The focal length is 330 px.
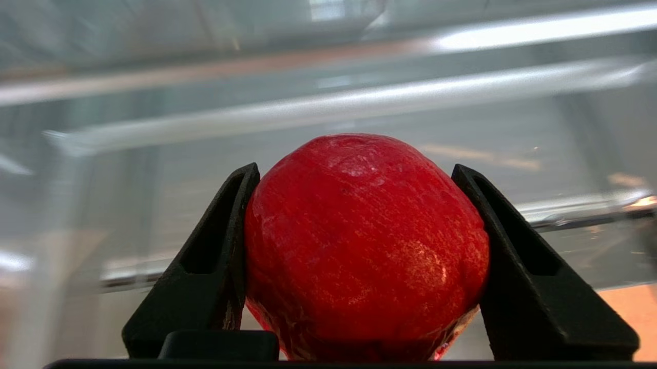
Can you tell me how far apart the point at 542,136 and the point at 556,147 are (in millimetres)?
13

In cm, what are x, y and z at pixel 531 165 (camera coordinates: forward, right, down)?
(24.9, 15.3, -1.4)

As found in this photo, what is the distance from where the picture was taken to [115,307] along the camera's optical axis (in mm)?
291

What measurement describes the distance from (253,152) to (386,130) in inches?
4.35

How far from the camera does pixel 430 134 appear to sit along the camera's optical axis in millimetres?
266

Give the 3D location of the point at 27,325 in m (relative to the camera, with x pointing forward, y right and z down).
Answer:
(0.285, -0.260, 0.123)

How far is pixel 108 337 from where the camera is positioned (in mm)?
282

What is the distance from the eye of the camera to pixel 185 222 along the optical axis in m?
0.26

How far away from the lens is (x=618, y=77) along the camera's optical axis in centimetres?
22.1

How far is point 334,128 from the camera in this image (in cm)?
27.8

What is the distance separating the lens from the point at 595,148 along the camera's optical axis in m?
0.24

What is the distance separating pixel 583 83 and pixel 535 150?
54 millimetres

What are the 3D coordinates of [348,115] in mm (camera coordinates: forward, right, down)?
(272, 16, -56)

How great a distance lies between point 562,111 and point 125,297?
0.39 meters

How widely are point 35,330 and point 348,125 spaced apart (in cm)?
32.2

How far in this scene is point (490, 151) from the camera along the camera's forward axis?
0.26 metres

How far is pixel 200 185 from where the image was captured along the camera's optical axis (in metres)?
0.27

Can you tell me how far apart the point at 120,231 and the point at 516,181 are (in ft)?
1.01
